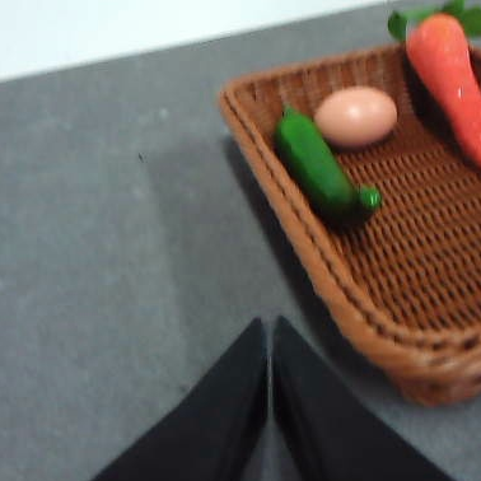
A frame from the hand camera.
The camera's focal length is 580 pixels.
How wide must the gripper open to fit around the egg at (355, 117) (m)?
Looks like 0.057 meters.
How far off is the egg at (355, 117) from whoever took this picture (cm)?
Roughly 39.9 centimeters.
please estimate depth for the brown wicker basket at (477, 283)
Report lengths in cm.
29.6 centimeters from the camera.
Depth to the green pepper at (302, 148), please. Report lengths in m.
Its depth is about 0.375 meters.
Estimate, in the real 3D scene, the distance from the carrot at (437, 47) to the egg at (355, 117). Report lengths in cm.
Estimated: 7.5 centimeters.
